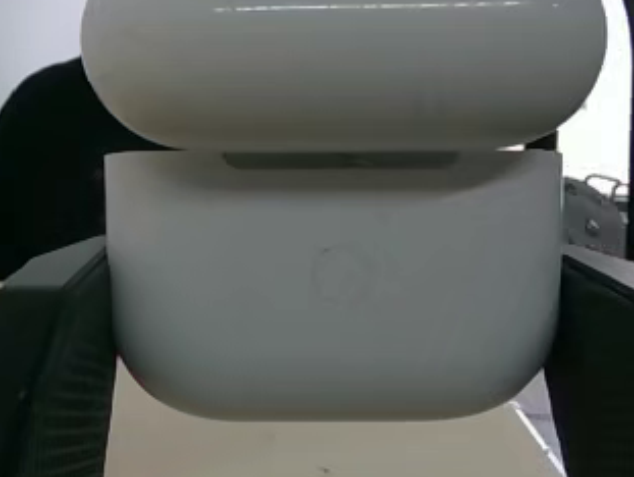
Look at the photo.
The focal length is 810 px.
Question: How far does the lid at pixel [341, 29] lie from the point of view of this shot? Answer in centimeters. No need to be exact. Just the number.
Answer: 7

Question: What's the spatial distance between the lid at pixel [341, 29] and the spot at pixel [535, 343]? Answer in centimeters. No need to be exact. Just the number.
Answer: 4

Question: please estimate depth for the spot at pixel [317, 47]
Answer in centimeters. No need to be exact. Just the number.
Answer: 7

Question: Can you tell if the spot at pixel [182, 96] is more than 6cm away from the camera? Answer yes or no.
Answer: Yes

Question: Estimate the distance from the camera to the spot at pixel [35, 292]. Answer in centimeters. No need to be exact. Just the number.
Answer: 8

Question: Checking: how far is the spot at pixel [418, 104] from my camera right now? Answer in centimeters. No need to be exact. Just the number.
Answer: 8

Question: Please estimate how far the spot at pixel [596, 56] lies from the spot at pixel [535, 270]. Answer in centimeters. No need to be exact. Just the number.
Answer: 2

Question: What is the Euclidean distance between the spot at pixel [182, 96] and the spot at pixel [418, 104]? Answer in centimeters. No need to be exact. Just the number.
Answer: 2

